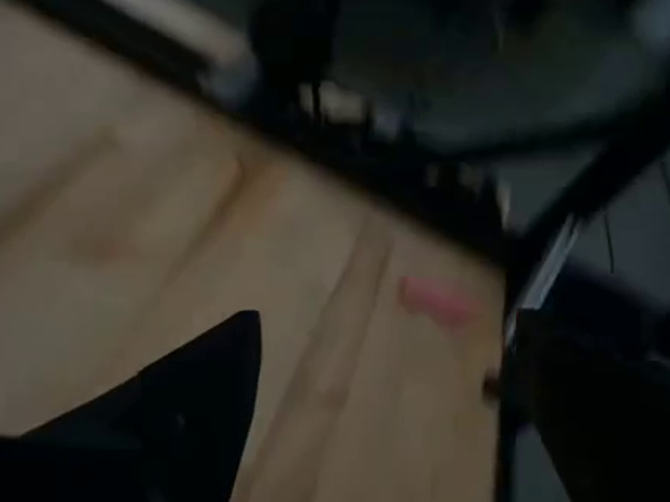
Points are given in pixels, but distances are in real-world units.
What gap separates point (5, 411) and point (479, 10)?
3081mm

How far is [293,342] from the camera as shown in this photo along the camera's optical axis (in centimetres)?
44.6

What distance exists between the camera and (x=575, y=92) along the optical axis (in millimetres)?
3805

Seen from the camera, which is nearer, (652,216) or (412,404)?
(412,404)

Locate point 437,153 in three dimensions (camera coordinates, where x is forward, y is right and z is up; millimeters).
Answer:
(607, 125, 119)

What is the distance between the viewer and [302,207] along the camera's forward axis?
0.559 metres

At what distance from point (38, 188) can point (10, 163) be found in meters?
0.035

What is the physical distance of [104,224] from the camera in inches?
17.45

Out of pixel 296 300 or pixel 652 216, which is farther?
pixel 652 216

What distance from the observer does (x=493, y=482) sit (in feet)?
1.440

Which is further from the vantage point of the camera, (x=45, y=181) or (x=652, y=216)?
(x=652, y=216)

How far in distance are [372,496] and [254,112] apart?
1.422ft

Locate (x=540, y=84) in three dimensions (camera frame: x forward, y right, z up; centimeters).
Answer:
(356.6, 147.8, 119.7)

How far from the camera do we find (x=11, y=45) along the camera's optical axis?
53.3 cm

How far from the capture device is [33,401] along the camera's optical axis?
33.5cm

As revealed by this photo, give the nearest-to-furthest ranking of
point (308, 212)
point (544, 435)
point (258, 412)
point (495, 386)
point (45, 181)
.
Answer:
1. point (544, 435)
2. point (258, 412)
3. point (45, 181)
4. point (495, 386)
5. point (308, 212)

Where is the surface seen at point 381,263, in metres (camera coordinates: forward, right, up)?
(0.556, 0.052, -0.014)

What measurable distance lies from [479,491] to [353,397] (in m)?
0.135

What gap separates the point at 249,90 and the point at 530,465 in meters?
0.511

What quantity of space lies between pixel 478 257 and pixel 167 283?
0.383 m

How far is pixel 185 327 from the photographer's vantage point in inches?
16.27

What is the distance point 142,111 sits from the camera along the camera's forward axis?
552 millimetres

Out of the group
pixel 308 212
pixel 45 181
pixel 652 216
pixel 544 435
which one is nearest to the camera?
pixel 544 435
